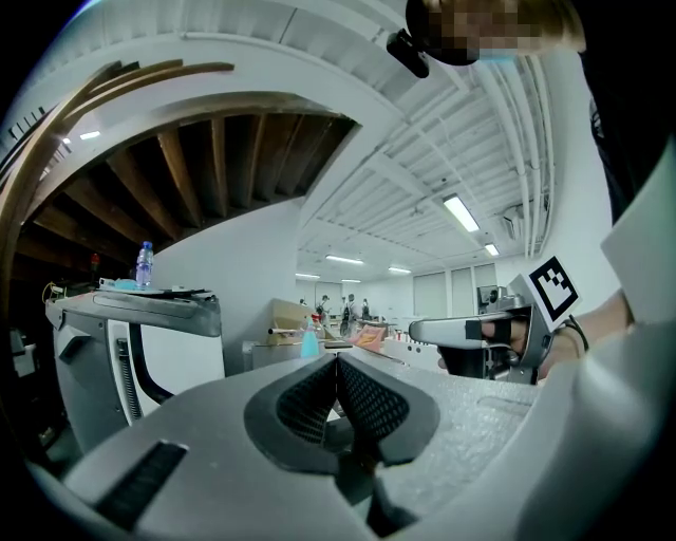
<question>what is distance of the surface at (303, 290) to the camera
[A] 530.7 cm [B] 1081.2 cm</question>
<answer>[A]</answer>
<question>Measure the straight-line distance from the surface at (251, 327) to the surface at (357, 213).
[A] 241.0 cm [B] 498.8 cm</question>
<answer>[A]</answer>
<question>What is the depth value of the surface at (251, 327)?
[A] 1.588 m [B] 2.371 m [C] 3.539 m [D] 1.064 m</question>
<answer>[A]</answer>
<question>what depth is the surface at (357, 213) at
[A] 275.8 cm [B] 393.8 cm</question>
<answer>[A]</answer>
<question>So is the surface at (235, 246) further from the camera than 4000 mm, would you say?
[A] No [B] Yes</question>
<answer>[A]</answer>
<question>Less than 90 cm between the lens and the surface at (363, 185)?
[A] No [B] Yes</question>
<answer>[A]</answer>
